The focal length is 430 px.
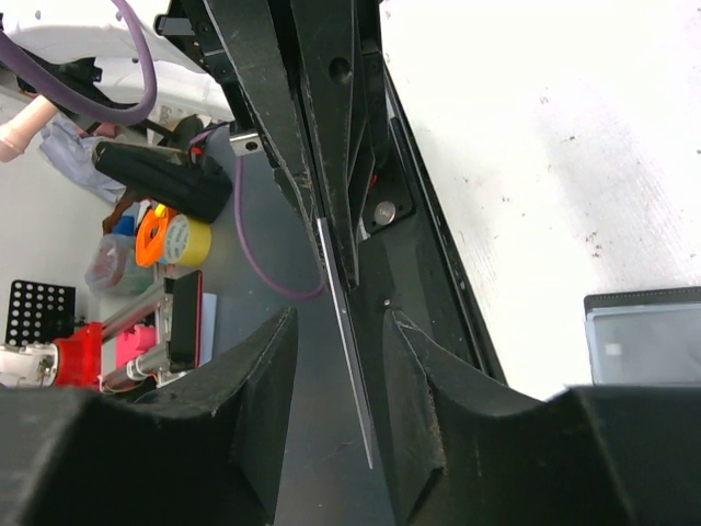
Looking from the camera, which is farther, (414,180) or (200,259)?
(200,259)

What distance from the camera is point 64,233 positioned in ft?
7.391

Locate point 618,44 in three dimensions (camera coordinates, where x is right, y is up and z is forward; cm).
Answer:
(24.6, 19.8, 38.9)

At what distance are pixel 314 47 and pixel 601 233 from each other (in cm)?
32.3

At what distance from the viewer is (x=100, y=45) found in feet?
1.118

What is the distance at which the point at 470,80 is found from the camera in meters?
0.482

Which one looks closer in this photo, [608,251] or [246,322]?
[608,251]

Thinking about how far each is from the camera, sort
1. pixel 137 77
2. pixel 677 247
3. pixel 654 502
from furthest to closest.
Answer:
pixel 137 77 → pixel 677 247 → pixel 654 502

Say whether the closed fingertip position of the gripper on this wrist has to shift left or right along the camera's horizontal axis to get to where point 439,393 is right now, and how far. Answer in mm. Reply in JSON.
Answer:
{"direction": "right", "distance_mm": 19}

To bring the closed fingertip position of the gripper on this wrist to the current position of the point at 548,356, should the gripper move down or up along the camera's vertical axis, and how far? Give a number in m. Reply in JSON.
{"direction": "down", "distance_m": 0.065}

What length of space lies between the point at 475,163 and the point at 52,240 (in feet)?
7.841

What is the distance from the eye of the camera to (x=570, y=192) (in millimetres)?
392

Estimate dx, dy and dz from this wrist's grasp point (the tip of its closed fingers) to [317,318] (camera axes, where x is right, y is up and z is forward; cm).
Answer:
(-3.7, -5.5, 41.1)

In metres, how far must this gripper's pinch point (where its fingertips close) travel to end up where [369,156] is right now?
0.090

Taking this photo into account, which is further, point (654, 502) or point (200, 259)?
point (200, 259)

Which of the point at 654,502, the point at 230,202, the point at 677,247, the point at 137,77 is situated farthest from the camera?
the point at 230,202

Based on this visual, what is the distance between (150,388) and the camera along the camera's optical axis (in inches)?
32.35

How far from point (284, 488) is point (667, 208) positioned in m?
0.511

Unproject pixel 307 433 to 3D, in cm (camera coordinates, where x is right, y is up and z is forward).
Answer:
(-5.1, -21.4, 53.4)

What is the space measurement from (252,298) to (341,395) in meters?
0.220

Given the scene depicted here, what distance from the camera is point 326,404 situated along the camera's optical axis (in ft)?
1.715

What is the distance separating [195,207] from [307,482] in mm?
464

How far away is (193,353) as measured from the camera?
0.652 metres

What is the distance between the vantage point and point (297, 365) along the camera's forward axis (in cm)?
56.6

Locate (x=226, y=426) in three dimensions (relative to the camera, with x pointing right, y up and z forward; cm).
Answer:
(-1.7, -2.3, 6.0)

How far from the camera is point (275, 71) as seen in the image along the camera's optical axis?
0.152 m

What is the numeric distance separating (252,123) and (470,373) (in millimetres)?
167
